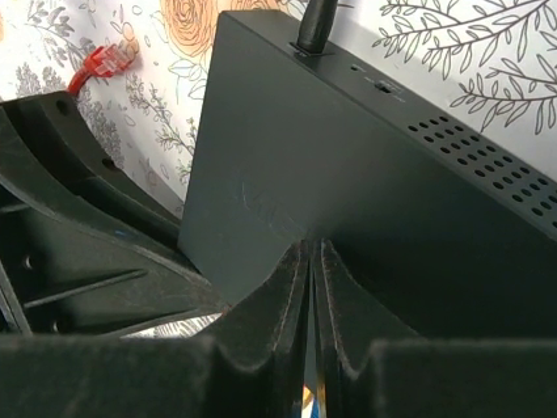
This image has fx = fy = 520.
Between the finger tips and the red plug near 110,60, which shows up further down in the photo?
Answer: the finger tips
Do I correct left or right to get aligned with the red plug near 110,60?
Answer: left
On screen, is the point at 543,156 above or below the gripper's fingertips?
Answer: above
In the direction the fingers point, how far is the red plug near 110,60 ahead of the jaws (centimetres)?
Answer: 13.0
